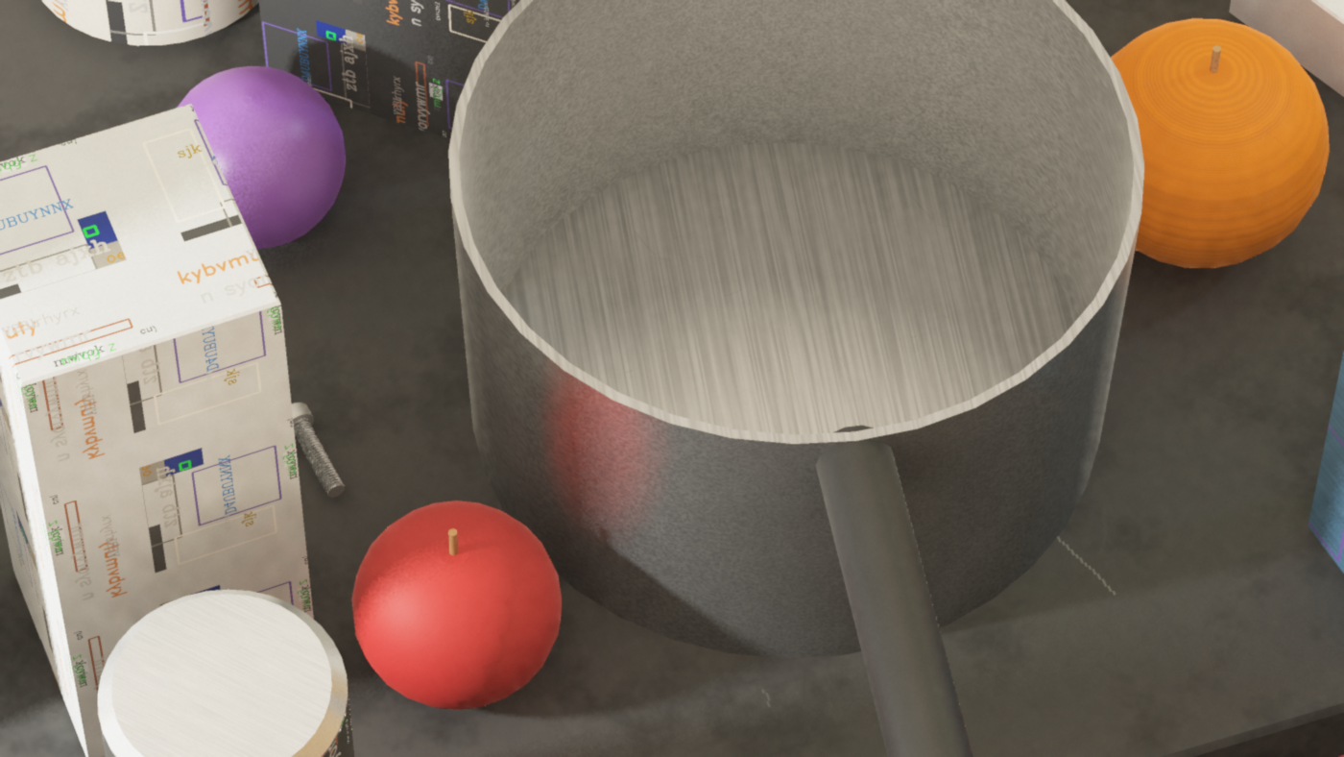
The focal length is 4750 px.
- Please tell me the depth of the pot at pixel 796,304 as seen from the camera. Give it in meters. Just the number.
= 1.47
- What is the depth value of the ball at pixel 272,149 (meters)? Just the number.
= 1.45
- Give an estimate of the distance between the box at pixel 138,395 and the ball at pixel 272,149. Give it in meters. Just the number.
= 0.21
